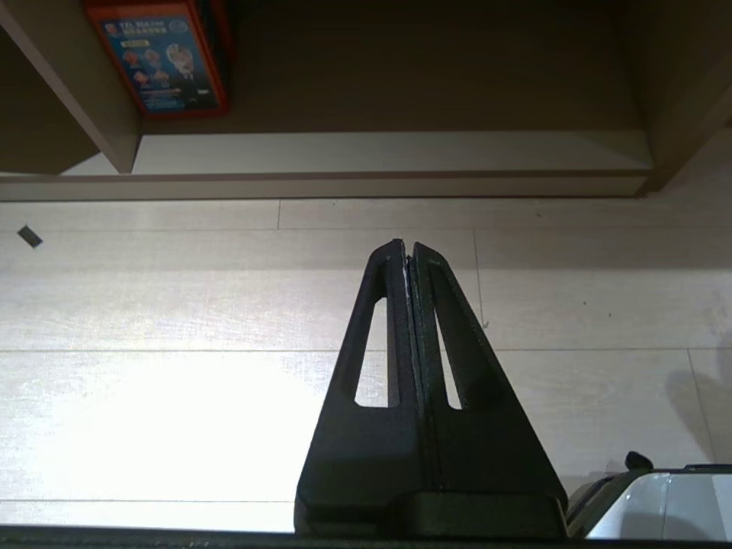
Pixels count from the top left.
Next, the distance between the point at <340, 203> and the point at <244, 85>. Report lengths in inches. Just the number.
9.6
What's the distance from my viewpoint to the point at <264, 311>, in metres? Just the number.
0.721
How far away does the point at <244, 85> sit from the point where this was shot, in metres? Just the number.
0.793
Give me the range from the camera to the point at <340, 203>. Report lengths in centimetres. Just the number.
79.3
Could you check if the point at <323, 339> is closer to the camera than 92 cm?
yes
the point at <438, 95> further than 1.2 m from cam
no
